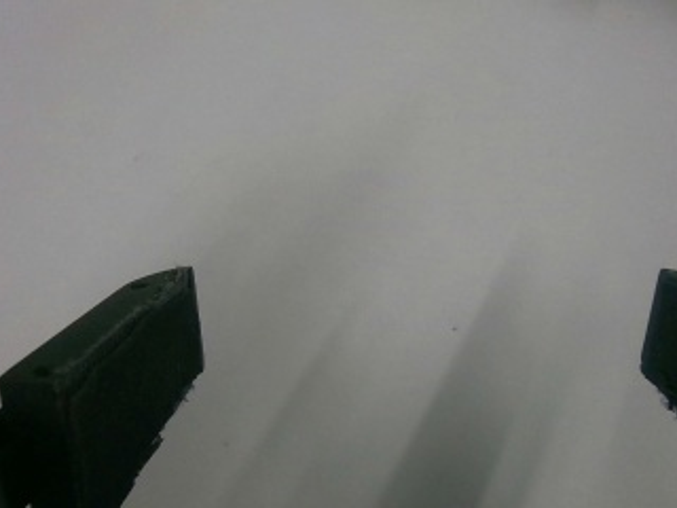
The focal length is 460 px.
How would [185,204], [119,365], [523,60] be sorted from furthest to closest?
[523,60], [185,204], [119,365]

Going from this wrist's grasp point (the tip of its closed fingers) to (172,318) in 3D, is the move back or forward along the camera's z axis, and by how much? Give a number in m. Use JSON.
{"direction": "back", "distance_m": 0.031}

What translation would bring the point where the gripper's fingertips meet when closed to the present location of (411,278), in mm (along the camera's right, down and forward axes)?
(4, 1, 39)

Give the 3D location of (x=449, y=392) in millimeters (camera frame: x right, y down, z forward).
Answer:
(33, 41, 134)

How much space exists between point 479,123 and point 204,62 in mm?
116

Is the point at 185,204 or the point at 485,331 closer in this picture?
the point at 485,331

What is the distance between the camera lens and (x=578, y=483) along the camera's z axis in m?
0.122

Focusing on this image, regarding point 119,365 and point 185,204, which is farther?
point 185,204

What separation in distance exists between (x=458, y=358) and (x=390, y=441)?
32 millimetres

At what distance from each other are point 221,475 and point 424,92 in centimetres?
15.6

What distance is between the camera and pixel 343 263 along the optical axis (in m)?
0.154

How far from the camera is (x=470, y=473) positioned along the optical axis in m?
0.125

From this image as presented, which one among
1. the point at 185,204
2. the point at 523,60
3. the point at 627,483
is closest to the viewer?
the point at 627,483

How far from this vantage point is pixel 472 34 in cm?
20.3

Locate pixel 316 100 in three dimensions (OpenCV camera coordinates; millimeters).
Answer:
(-8, -62, 186)

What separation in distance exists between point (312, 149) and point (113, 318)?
0.117 meters

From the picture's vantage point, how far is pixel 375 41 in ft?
0.660

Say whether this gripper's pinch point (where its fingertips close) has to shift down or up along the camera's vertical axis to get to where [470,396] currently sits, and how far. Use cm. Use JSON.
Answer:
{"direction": "down", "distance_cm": 3.5}

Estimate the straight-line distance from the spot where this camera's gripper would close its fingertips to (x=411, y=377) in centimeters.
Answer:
3.8

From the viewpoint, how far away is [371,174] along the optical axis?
0.170 metres

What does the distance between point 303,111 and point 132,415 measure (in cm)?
14.0

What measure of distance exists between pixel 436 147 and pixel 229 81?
8.8 centimetres

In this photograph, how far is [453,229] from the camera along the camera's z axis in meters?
0.159

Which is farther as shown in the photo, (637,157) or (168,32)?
(168,32)

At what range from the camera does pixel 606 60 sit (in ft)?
0.645

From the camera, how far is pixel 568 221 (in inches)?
6.29

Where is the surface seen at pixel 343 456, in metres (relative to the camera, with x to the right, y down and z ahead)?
(0.002, 0.056, 0.128)
